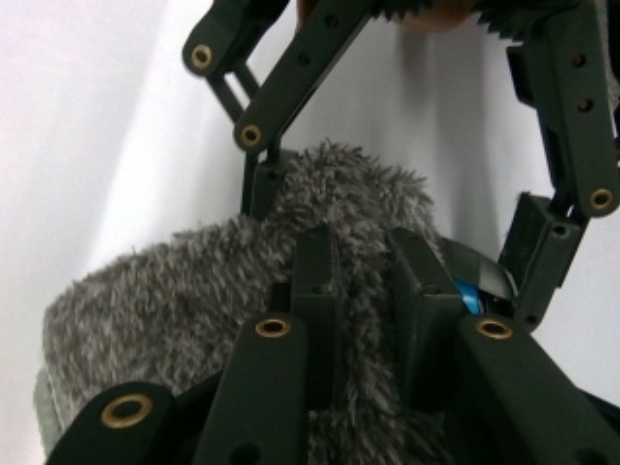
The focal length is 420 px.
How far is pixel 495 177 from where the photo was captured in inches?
6.29

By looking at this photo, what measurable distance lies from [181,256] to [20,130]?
0.451 feet

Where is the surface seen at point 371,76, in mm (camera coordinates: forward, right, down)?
(179, 26, -67)

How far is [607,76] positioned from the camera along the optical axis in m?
0.092

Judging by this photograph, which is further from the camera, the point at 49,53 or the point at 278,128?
the point at 49,53

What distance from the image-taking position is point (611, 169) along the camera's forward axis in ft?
0.317

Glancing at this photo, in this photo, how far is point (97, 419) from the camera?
0.053m

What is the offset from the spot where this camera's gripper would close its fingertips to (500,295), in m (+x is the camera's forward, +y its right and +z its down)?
(0.001, 0.040, 0.010)

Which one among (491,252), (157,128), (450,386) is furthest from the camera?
(157,128)

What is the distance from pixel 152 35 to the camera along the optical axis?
0.195 m

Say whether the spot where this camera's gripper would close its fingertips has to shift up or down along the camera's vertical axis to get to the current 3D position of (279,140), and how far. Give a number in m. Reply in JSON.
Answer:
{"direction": "up", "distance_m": 0.033}

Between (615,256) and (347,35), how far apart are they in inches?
4.86

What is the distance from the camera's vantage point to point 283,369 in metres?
0.058

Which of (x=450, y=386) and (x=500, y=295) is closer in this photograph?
(x=450, y=386)

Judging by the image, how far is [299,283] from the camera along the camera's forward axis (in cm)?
7.3

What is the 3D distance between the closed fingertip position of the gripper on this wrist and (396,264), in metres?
0.032

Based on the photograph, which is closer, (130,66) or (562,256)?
(562,256)

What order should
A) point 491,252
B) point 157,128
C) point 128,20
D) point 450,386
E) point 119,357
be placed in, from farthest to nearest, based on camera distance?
1. point 128,20
2. point 157,128
3. point 491,252
4. point 119,357
5. point 450,386

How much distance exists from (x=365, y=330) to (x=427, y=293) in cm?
1.6

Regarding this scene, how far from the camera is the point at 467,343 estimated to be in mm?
64

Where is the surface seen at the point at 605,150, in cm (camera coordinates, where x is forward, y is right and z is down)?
(9.5, 6.9, -1.9)

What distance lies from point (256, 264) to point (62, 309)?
5.3 centimetres

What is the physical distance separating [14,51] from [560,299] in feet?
0.835

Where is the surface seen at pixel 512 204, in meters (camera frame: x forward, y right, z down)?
(0.156, 0.076, -0.011)

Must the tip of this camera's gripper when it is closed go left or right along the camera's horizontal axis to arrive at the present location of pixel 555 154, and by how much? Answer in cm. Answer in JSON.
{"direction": "right", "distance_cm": 5.0}

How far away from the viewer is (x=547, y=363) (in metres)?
0.058

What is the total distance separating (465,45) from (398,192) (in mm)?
122
